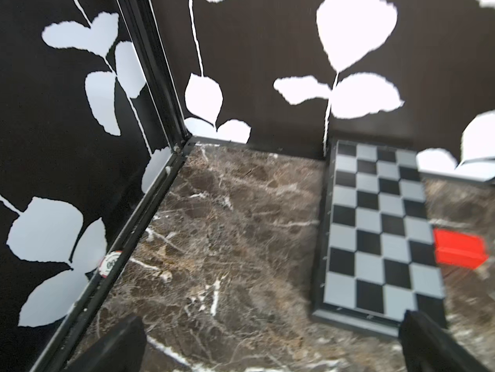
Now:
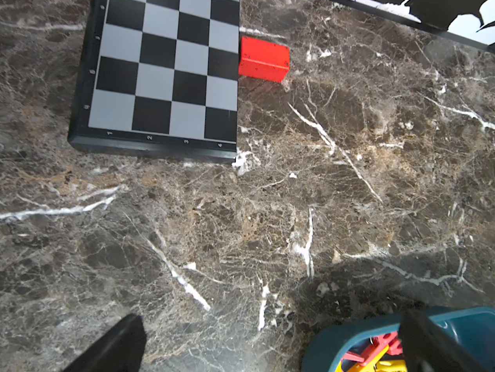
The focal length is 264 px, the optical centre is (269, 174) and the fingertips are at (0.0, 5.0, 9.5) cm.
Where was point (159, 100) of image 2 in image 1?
[373, 283]
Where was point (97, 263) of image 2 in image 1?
out of view
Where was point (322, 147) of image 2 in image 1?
out of view
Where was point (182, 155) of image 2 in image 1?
[393, 337]
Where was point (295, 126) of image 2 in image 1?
out of view
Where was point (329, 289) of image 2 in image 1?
out of view
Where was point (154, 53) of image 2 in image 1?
[366, 244]
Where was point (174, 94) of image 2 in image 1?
[384, 279]
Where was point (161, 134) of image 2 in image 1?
[378, 314]
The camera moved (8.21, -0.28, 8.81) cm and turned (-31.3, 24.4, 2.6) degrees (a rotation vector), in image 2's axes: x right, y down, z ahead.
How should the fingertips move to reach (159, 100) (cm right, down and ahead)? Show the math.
Same point in image 1: (373, 283)
Lens distortion: small
With the camera's turn undone = (373, 283) rotated by (31.3, -24.4, -2.6) degrees = (252, 127)
Parallax in x = 252 - 159 = 93 px
Pixels from centre = 252 - 269 = -17 px
Depth = (focal length · move right - pixels from centre · move ahead) / parallax = (264 · 8.21 - (-17) · 8.81) / 93 = (2167.44 - (-149.77)) / 93 = 2317.21 / 93 = 24.9 cm
Right of the camera ≈ -10.4 cm
Down from the camera ≈ -6.5 cm
From the fingertips = (right, down, depth) - fingertips = (-10.4, -6.5, 24.9) - (0.0, 5.0, 9.5) = (-10.4, -11.5, 15.4) cm
Between the fingers? no
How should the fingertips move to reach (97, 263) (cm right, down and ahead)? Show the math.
Same point in image 1: out of view, so can't triangulate
Depth ≈ 22.9 cm
Right of the camera ≈ -14.9 cm
Down from the camera ≈ 7.3 cm
From the fingertips = (right, down, depth) - fingertips = (-14.9, 7.3, 22.9) - (0.0, 5.0, 9.5) = (-14.9, 2.3, 13.4) cm
Between the fingers? no
